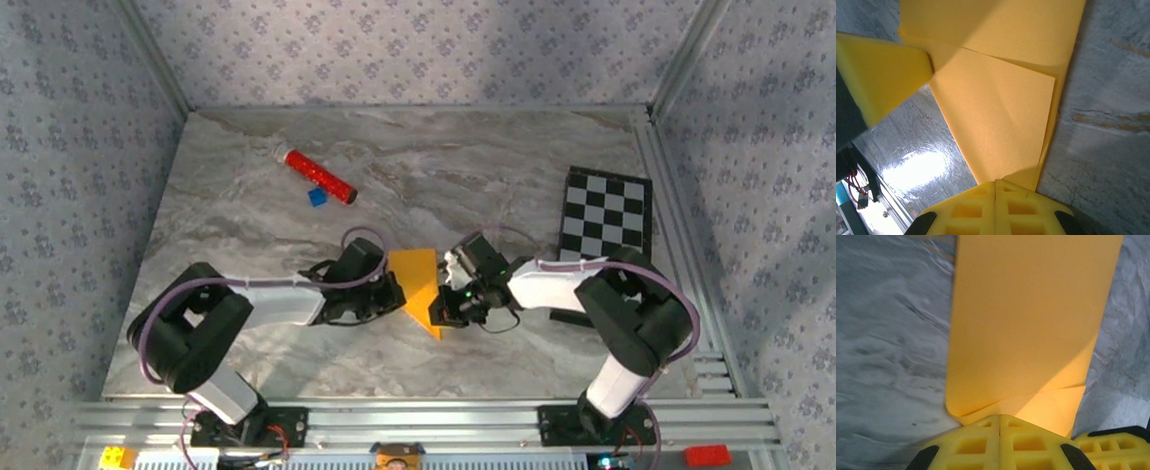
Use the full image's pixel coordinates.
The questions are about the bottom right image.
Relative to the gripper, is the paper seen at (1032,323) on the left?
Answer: Nope.
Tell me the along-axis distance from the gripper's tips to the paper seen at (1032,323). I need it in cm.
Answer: Still 2.0 centimetres.
